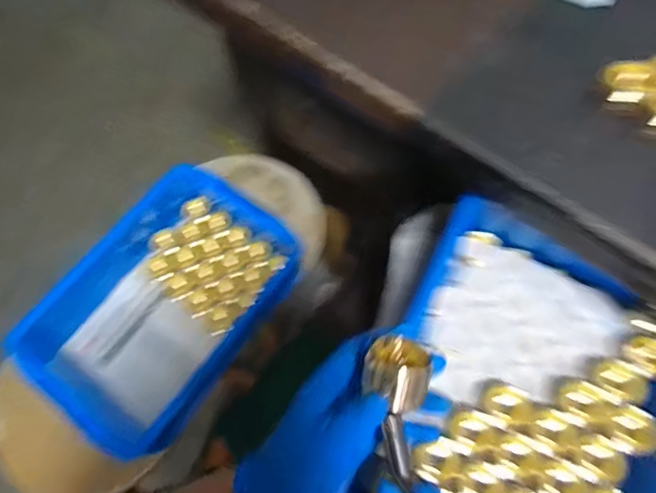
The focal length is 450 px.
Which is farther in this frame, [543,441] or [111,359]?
[111,359]

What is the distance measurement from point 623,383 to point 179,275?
1.879 feet

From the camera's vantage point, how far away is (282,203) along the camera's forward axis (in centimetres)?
74.8

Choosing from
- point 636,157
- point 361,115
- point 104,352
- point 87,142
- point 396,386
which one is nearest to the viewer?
point 396,386

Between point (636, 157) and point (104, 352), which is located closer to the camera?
point (636, 157)

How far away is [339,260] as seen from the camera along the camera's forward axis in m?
0.893

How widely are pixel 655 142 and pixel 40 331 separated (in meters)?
0.743

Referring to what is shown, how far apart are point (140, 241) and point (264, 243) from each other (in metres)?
0.193

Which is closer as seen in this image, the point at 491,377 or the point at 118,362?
the point at 491,377

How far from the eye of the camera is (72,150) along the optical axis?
4.811 feet

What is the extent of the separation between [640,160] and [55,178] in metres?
1.622

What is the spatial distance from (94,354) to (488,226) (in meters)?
0.578

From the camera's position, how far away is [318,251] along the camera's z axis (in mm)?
722

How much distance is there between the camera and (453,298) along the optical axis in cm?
49.7

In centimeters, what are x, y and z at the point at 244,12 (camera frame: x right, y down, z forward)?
(-9.1, -25.4, 47.8)

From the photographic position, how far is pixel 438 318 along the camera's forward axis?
49.2 cm

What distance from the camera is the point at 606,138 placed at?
0.427 meters

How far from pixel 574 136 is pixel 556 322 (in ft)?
0.650

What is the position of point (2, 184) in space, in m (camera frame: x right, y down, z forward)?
(-1.047, -0.199, 1.411)

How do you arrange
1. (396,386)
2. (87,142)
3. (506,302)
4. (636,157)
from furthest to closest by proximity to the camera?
(87,142) → (506,302) → (636,157) → (396,386)

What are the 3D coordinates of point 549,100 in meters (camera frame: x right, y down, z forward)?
(0.213, -0.141, 0.435)

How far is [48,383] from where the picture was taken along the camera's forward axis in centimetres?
63.1

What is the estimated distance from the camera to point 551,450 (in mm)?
417
